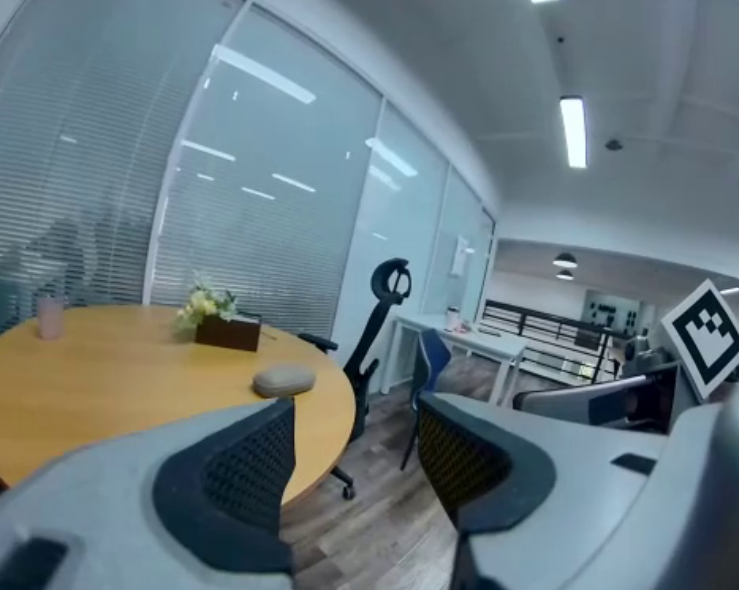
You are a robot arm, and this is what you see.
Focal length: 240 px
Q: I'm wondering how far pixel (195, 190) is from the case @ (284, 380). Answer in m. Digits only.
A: 0.90
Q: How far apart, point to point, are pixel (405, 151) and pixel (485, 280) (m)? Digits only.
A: 2.73
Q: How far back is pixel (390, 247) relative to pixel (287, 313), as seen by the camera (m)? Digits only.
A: 0.50
